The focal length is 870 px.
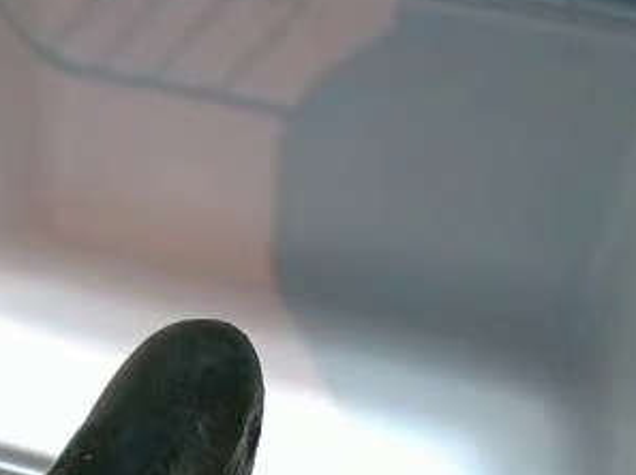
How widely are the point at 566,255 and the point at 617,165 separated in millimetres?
56

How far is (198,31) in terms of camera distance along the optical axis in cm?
46.9

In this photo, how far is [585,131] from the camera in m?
0.42

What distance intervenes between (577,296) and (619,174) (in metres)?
0.07

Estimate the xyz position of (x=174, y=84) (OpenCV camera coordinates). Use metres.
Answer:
(-0.075, -0.081, 0.484)

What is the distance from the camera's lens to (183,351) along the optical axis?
0.292 ft

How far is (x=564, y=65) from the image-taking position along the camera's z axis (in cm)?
41.0

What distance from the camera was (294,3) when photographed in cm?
44.6

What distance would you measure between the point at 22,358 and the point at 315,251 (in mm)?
165

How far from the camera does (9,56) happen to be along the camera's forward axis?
47.2 centimetres

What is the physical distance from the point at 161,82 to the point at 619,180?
0.811ft

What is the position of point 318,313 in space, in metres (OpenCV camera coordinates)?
(0.001, 0.042, 0.472)

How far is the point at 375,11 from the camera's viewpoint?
17.11 inches

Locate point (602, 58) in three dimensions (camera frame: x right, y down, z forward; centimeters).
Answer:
(13.3, -8.3, 40.0)

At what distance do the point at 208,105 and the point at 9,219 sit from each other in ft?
0.41

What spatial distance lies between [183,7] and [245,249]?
5.22 inches

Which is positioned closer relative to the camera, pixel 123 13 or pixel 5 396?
pixel 5 396

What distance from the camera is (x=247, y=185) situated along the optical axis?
0.49 metres

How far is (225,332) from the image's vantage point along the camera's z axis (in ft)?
0.32
